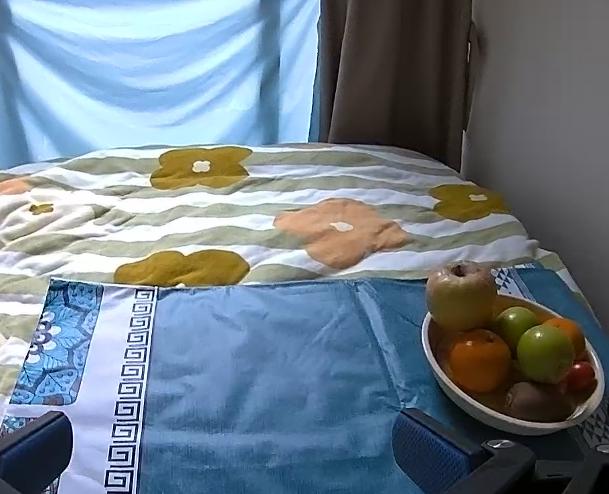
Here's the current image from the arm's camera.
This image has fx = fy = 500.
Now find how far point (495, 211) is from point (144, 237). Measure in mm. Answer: about 864 mm
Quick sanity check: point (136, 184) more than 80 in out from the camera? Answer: no
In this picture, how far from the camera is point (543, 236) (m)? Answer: about 1.345 m
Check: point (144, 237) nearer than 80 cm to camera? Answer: no
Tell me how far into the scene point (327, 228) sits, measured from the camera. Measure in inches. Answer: about 43.9 in
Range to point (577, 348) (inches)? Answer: about 17.9 in
